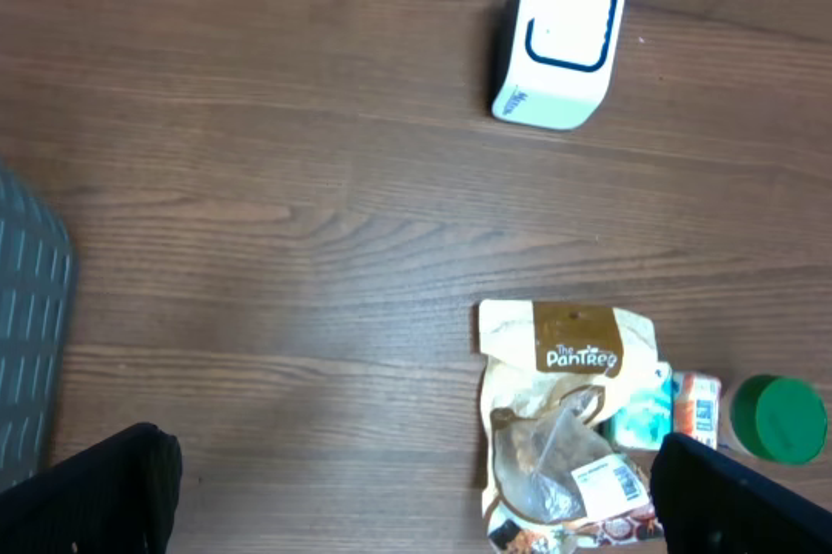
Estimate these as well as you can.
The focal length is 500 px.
(1) What's the approach distance from the fingertips to the teal packet? No need to be exact. Say it as you would aloud.
Solution: twenty-five centimetres
(2) How far from the camera would you say the green lid is? No need to be exact. Say it as you would aloud.
Solution: thirty-eight centimetres
(3) Would you say the teal packet is left or right of the gripper?
Solution: right
